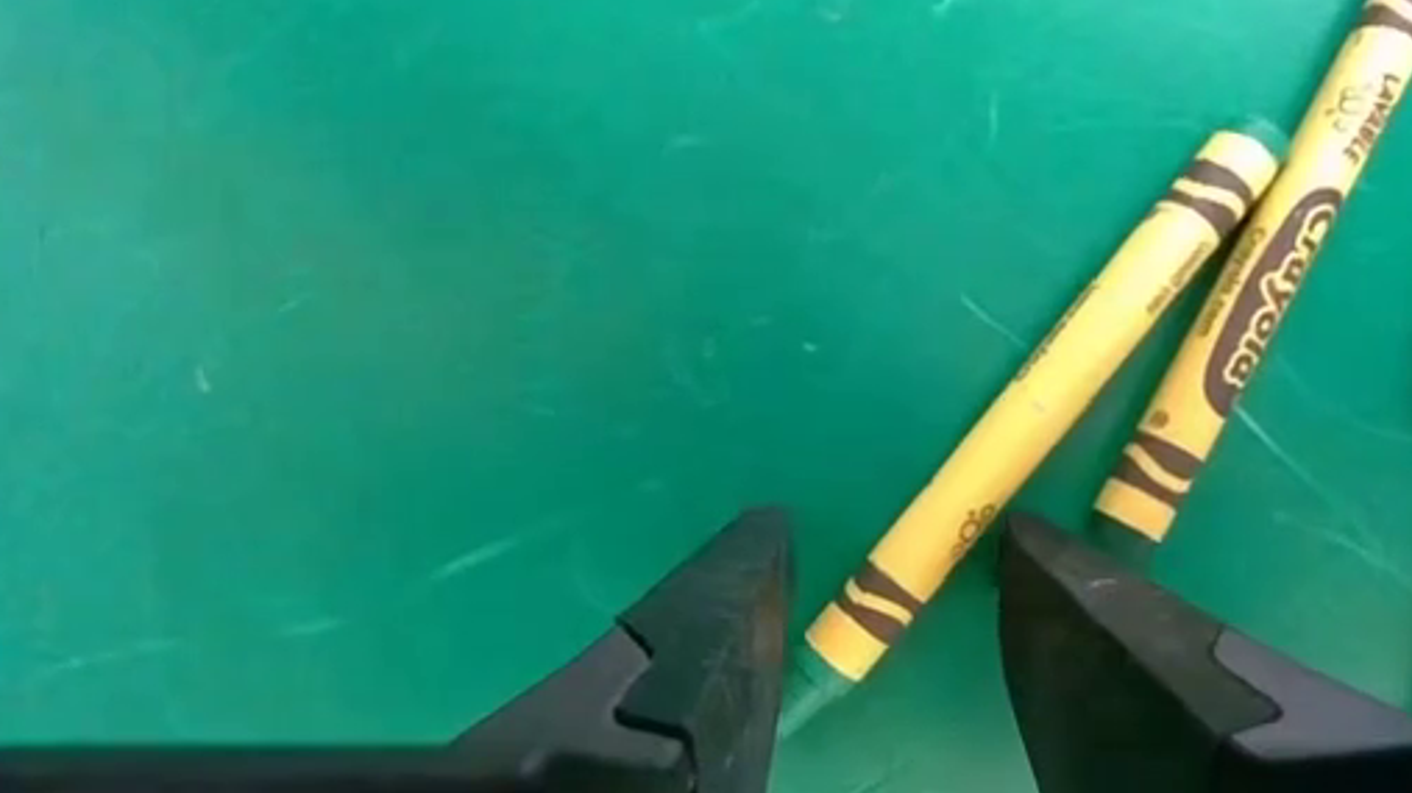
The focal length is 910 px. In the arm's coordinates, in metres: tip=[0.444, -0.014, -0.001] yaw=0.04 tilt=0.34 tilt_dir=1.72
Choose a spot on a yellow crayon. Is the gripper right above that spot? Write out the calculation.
Yellow crayon: at (1054, 399)
Spot straight below the gripper: (911, 559)
Offset right in the picture: about 0.016 m
Offset up in the picture: about 0.019 m
Picture right, in the arm's axes = (cos(yaw), sin(yaw)) = (cos(0.04), sin(0.04)) = (0.999, 0.040)
Picture up, in the arm's axes = (-sin(yaw), cos(yaw)) = (-0.040, 0.999)
Move = offset right * picture right + offset up * picture up = 0.016 * (0.999, 0.040) + 0.019 * (-0.040, 0.999) = (0.015, 0.020) m
Target = tip + move = (0.444, -0.014) + (0.015, 0.020) = (0.459, 0.006) m
Distance to move = sqrt(0.015^2 + 0.020^2) = 0.025 m
Lined up (within 0.02 m)? 0.025 >= 0.02, so no
